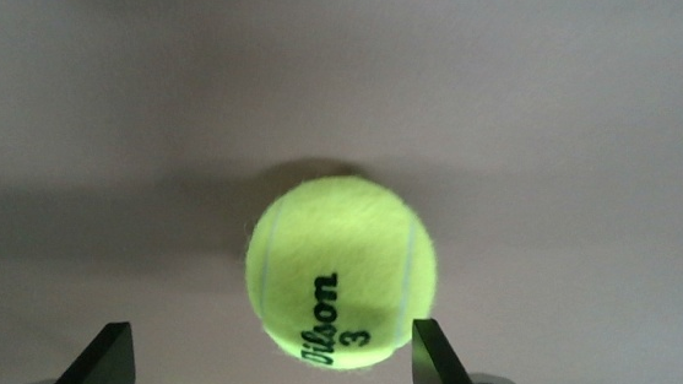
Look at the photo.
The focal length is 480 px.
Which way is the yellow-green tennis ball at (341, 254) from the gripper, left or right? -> right
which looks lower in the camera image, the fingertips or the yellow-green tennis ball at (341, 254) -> the fingertips
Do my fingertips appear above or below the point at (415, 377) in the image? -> above
